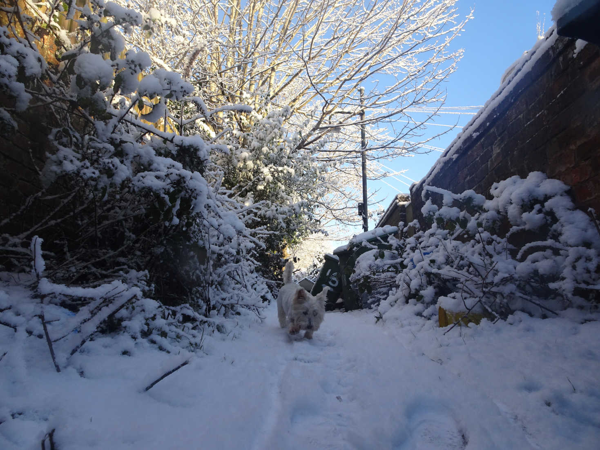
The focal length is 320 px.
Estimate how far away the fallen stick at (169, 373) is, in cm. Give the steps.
Edges: (143, 390), (188, 359)
Physical size ≈ 27.7 cm
Size in pixels = √((188 − 143)² + (390 − 359)²) = 55 px
Distance from the camera = focal length × physical size ÷ size in pixels = 320 × 27.7 ÷ 55 = 161.2 cm
